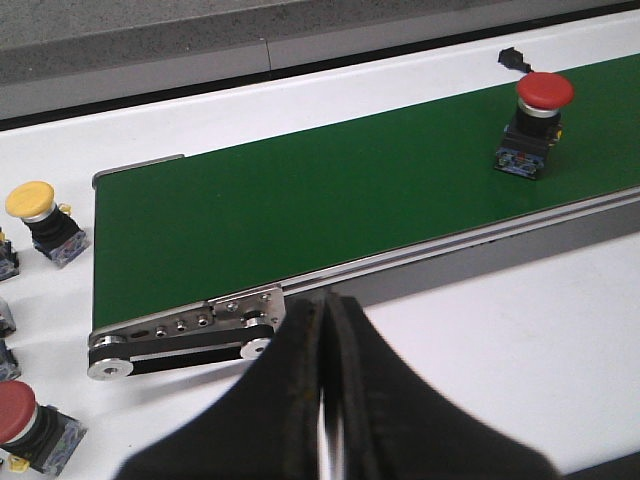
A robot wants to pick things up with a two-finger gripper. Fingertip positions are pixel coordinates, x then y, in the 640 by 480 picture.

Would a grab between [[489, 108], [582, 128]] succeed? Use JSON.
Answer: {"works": true}

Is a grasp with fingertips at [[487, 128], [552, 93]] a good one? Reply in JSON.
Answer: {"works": true}

